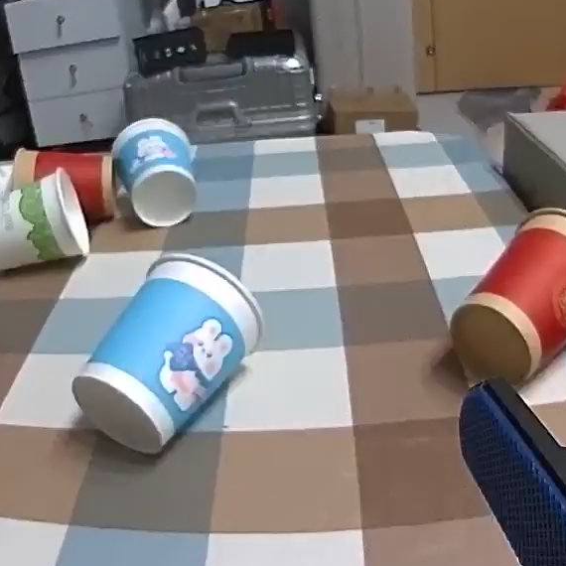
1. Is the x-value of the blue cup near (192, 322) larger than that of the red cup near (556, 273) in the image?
no
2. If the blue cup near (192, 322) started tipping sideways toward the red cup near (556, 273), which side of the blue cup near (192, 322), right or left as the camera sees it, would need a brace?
right
